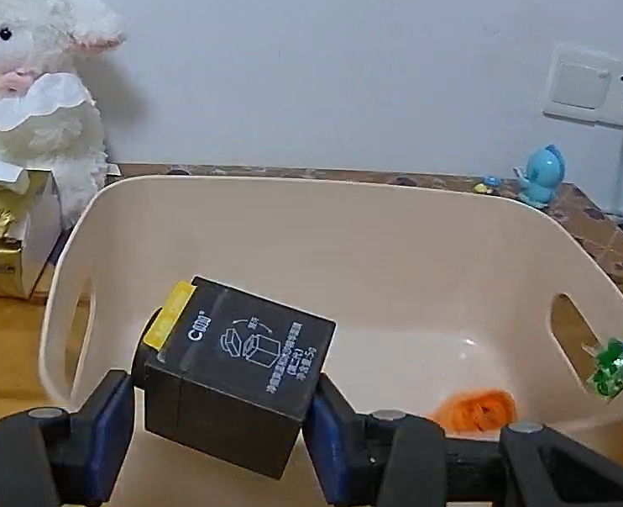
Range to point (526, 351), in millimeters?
Approximately 415 millimeters.

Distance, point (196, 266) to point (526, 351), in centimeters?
23.4 centimeters or so.

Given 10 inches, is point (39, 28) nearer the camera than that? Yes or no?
No

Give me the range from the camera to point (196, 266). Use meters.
0.407 meters.

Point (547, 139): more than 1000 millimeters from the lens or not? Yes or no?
No

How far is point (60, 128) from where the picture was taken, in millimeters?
Point (60, 128) sits about 479 millimeters away.

